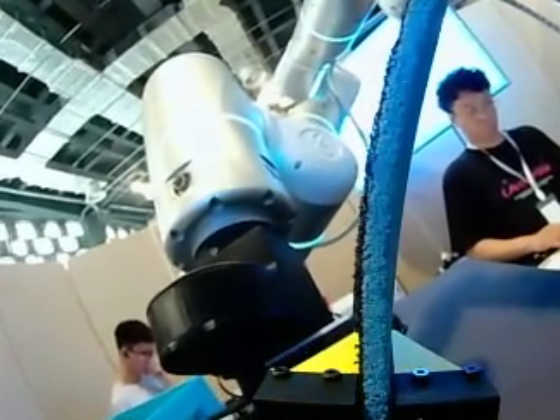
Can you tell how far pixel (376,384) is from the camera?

3.0 inches

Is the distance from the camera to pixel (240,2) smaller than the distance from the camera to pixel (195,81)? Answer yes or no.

no

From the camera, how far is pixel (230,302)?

5.7 inches

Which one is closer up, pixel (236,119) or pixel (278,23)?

pixel (236,119)

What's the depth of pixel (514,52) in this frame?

72.4 inches

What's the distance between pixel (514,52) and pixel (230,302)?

98.4 inches

